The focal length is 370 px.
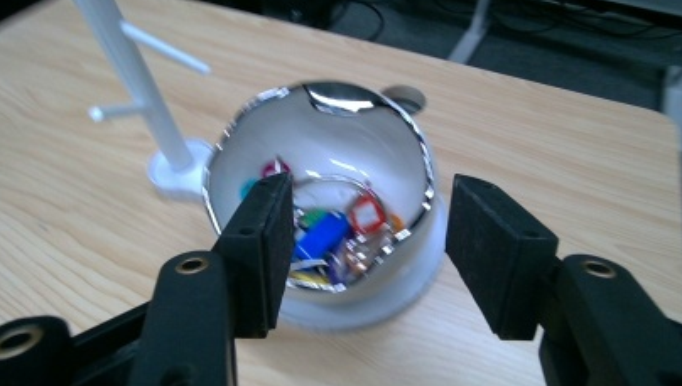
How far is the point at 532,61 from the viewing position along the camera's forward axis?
4.628ft

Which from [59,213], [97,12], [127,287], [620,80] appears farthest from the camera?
[620,80]

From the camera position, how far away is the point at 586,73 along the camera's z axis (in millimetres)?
1361

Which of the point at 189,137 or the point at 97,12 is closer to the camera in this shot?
the point at 97,12

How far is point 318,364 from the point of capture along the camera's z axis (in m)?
0.231

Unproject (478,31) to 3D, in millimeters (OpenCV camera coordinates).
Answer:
(557, -656, 1471)

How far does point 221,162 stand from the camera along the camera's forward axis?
22.4 centimetres

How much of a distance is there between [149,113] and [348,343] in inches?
8.29

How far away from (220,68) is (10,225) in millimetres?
247

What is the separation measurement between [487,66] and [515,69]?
0.107 m

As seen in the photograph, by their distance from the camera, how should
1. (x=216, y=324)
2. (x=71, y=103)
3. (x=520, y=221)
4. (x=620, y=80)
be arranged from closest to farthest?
(x=216, y=324), (x=520, y=221), (x=71, y=103), (x=620, y=80)

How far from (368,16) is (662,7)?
1.056 meters

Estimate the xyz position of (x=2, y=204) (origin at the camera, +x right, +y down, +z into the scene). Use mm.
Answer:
(-294, 10, 318)

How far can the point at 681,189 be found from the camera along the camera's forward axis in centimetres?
29.8

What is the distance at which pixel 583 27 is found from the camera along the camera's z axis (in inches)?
60.01

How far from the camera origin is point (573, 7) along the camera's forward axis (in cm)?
161.1

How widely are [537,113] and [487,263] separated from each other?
328 millimetres

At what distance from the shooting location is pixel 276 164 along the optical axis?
0.266 metres

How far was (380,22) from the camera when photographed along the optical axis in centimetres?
161.9

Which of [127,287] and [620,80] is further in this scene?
[620,80]

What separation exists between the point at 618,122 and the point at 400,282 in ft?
0.905

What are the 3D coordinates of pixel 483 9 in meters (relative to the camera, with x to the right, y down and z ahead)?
(0.560, -0.723, 1.424)

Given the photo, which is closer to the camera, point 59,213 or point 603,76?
point 59,213
